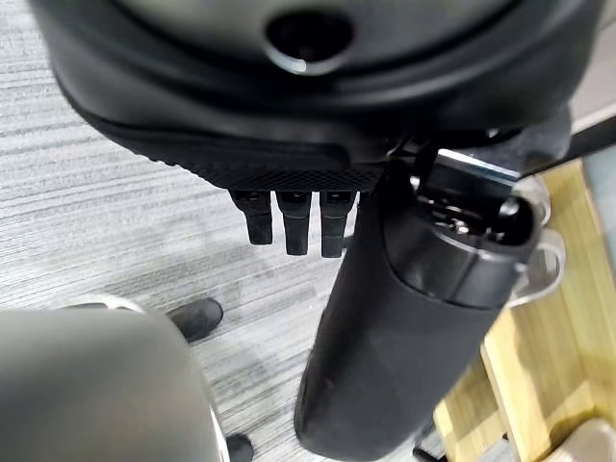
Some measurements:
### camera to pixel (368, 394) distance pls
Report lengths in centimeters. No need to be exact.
Approx. 7 centimeters

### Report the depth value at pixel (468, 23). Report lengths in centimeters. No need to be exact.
Approx. 4 centimeters

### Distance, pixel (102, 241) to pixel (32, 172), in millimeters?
Approx. 149 millimeters

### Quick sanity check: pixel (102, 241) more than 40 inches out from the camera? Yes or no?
No

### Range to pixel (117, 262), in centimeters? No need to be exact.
Approx. 50 centimeters

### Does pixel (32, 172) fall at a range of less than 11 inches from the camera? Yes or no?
No

